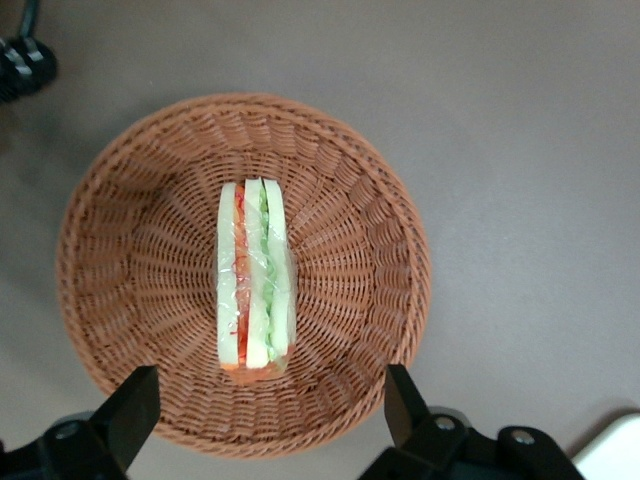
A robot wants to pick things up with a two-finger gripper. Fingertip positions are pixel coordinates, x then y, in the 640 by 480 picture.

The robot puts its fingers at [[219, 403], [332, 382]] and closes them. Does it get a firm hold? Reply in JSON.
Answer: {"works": false, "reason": "misses"}

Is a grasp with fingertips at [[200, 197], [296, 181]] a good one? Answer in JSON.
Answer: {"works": false, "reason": "off_balance"}

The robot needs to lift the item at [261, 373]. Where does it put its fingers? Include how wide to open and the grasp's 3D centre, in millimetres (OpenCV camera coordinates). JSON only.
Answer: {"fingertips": [[195, 342], [319, 305]], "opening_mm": 86, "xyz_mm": [-43, 51, 250]}

